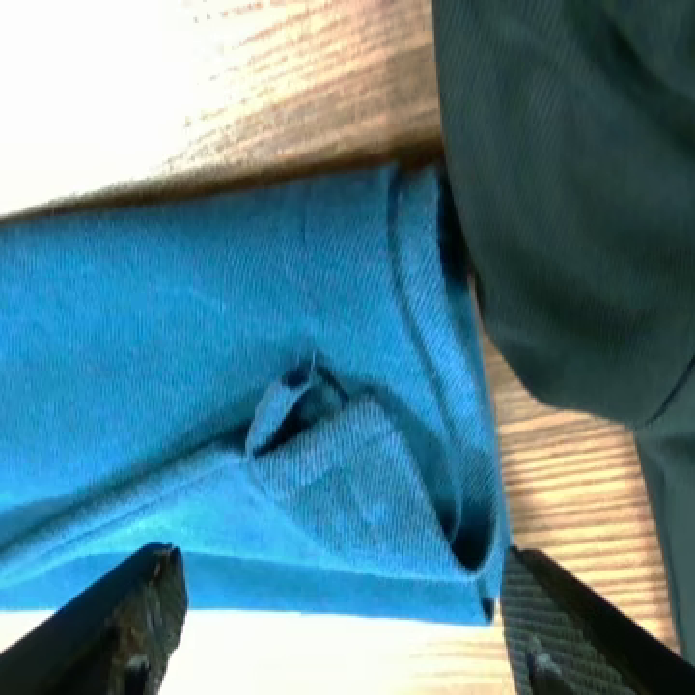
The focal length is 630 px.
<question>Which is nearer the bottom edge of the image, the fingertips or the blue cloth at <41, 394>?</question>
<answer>The fingertips.</answer>
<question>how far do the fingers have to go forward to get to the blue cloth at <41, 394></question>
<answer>~9.1 cm.</answer>
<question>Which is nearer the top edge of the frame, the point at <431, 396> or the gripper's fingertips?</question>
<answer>The point at <431, 396>.</answer>
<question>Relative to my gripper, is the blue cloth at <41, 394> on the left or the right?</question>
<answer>Left.</answer>
